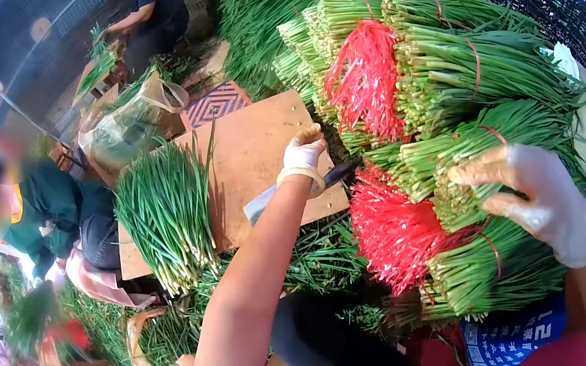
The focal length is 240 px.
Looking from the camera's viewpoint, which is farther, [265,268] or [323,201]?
[323,201]

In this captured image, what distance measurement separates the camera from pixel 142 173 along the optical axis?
61.5cm

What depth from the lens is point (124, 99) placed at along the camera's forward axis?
1.12 meters

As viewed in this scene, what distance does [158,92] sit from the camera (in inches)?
41.15

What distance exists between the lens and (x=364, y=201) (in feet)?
1.35

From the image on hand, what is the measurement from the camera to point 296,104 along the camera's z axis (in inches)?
25.85

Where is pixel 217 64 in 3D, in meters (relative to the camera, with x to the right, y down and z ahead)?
(-0.509, -0.810, 1.433)

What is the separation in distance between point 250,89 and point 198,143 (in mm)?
750

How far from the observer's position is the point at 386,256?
0.36 meters

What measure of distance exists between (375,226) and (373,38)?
0.33m

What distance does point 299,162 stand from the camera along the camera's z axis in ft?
1.25

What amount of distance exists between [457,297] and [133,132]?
1.39 meters

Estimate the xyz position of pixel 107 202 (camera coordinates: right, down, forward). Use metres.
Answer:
(-0.734, 0.071, 0.742)

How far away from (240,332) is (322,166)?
0.41 m

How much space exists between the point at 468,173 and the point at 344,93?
0.28m

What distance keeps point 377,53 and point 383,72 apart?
38mm

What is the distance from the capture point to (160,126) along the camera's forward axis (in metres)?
1.10

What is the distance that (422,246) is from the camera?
34.1 centimetres

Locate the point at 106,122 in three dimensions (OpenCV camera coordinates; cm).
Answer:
(-92.6, -31.0, 90.6)
